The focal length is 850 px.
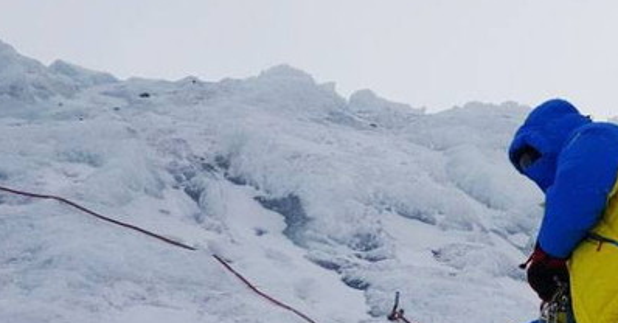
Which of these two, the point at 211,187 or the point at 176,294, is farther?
the point at 211,187

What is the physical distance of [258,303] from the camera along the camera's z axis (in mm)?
4770

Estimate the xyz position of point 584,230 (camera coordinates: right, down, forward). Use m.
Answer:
(1.15, 0.29, 3.42)

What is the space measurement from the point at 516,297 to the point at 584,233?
240 centimetres

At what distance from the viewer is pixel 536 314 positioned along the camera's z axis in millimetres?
5412

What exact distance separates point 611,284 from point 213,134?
5366mm

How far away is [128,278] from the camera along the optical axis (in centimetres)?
469

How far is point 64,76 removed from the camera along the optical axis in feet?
33.5

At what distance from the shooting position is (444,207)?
24.3 feet

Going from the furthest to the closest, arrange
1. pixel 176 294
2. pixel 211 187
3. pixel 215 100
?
pixel 215 100 > pixel 211 187 > pixel 176 294

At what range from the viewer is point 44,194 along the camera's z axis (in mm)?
5740

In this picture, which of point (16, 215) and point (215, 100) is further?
point (215, 100)

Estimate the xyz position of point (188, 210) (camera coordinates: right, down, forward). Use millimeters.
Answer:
(-883, 370, 6462)

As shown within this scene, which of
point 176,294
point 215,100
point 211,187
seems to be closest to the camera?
point 176,294

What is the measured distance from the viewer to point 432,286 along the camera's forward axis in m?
5.56

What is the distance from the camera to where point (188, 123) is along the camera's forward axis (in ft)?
27.4

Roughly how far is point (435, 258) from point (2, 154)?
3318 mm

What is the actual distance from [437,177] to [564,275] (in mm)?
4676

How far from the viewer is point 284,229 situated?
6624 millimetres

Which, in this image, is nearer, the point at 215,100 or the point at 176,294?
the point at 176,294

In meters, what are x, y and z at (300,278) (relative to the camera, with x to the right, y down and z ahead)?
(-0.05, 0.76, 5.52)

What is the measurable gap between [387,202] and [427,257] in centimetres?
108

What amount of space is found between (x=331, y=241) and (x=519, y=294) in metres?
1.48
